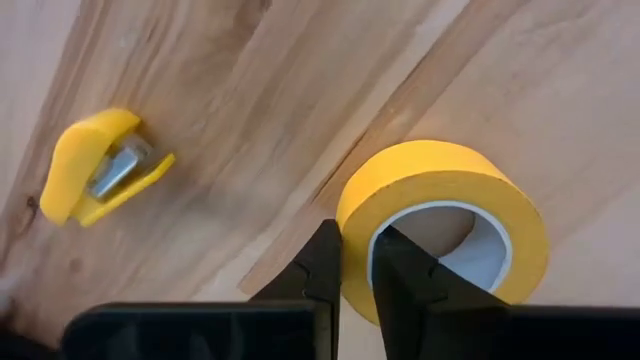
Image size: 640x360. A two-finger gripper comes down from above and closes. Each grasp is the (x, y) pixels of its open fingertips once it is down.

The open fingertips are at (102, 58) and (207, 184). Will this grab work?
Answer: No

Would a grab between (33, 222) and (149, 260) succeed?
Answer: No

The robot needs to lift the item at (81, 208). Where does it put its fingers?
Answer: [[42, 101], [153, 216]]

